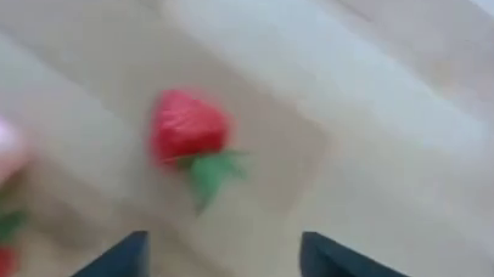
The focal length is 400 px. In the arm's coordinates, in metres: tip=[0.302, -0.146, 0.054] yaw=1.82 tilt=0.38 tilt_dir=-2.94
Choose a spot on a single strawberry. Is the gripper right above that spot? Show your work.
Single strawberry: at (187, 126)
Where the gripper would land: (219, 227)
Gap right in the picture ≈ -0.013 m
Gap up in the picture ≈ 0.041 m
Picture right, in the arm's axes = (cos(yaw), sin(yaw)) = (cos(1.82), sin(1.82)) = (-0.247, 0.969)
Picture up, in the arm's axes = (-sin(yaw), cos(yaw)) = (-0.969, -0.247)
Move = gap right × picture right + gap up × picture up = -0.013 × (-0.247, 0.969) + 0.041 × (-0.969, -0.247) = (-0.037, -0.023) m
Goal = tip + move = (0.302, -0.146) + (-0.037, -0.023) = (0.265, -0.169) m
Distance to move = √((-0.037)² + (-0.023)²) = 0.044 m
Lined up (within 0.02 m)? 0.044 ≥ 0.02, so no
